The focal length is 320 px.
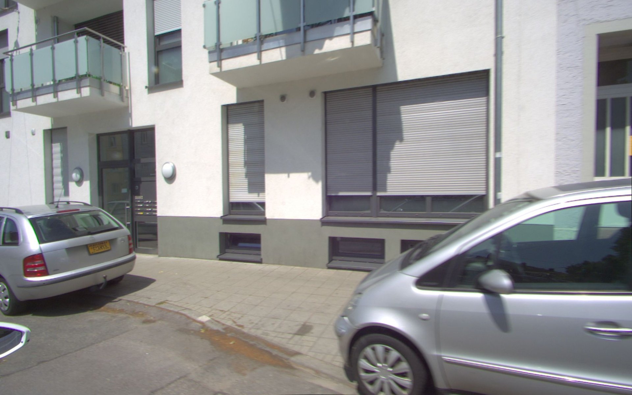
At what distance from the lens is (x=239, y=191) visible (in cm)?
722

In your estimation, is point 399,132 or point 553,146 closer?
point 553,146

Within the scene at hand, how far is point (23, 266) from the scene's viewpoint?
13.8ft

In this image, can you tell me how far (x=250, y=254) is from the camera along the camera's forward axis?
7.13 m

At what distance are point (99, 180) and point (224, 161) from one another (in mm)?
4330

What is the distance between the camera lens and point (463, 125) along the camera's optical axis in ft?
17.9

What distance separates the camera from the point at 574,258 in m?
3.04

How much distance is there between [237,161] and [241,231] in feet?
5.02

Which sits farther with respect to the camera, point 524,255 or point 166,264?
point 166,264

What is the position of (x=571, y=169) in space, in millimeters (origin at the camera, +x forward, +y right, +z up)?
(4820, 3813, 483)

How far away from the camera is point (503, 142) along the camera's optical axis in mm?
5002

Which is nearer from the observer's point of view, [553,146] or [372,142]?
[553,146]

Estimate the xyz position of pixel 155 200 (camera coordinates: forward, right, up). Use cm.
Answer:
(815, -404, 6)

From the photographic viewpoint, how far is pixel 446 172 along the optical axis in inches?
219

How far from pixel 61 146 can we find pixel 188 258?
573 centimetres

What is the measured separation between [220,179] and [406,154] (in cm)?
398

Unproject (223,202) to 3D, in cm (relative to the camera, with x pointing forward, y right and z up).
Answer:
(713, -206, 2)

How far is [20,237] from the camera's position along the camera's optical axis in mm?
4295

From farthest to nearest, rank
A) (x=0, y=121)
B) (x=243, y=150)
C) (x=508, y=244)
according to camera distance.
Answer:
(x=0, y=121)
(x=243, y=150)
(x=508, y=244)

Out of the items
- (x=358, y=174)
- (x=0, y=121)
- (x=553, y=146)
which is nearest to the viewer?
(x=553, y=146)

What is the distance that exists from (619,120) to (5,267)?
9270 millimetres

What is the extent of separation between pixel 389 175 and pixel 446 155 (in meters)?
1.02

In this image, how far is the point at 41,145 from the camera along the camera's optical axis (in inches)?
375
